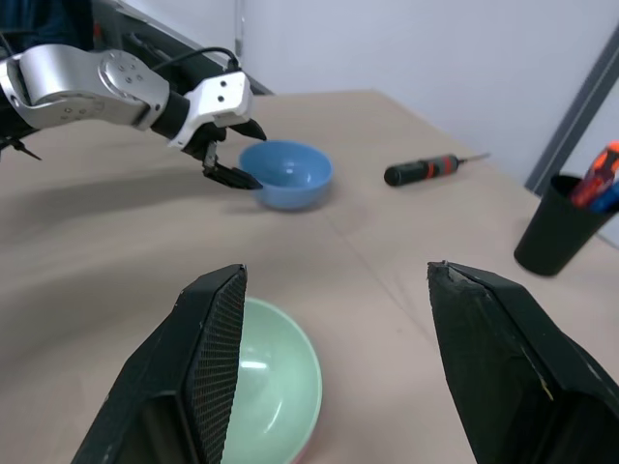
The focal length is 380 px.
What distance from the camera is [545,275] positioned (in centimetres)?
48.6

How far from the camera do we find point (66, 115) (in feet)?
1.148

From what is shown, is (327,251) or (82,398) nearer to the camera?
(82,398)

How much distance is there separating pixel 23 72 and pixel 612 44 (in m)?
0.928

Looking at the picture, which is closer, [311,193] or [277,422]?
[277,422]

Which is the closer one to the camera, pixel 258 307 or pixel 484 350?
pixel 484 350

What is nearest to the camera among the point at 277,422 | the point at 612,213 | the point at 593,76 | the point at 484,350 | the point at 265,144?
the point at 484,350

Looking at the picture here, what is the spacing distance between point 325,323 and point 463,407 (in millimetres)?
316

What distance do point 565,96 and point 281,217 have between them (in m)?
0.684

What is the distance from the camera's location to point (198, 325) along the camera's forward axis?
0.068 metres

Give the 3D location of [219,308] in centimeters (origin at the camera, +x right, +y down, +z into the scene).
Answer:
(-1.7, 1.5, 7.6)

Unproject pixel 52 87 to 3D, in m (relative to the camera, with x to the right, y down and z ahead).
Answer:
(-0.215, -0.125, 0.324)

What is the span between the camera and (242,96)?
1.235ft

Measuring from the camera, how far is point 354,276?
1.463ft

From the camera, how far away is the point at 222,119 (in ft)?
1.296

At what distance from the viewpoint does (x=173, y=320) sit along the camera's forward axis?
0.230 ft

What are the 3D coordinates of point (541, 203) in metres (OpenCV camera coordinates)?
(0.296, -0.035, 0.465)

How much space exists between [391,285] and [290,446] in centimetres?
23.5

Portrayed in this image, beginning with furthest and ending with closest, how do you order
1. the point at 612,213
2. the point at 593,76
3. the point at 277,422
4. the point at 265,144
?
1. the point at 593,76
2. the point at 265,144
3. the point at 612,213
4. the point at 277,422

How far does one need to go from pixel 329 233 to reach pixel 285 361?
212 mm

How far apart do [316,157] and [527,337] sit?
506 millimetres

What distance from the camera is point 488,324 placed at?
0.227 ft

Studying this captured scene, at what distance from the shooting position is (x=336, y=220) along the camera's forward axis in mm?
516
